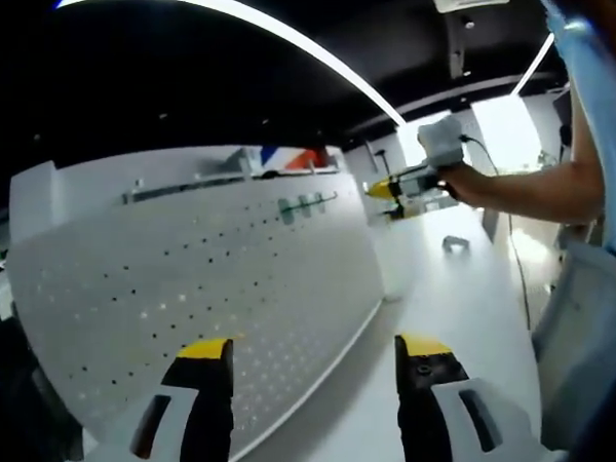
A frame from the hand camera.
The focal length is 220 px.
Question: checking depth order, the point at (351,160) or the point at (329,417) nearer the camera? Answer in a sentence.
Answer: The point at (329,417) is nearer the lens.

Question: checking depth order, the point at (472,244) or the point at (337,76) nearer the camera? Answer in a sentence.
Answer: The point at (472,244) is nearer the lens.

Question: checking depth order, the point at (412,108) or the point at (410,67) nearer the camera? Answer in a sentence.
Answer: The point at (410,67) is nearer the lens.

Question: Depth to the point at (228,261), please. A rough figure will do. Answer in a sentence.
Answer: Its depth is about 0.3 m.

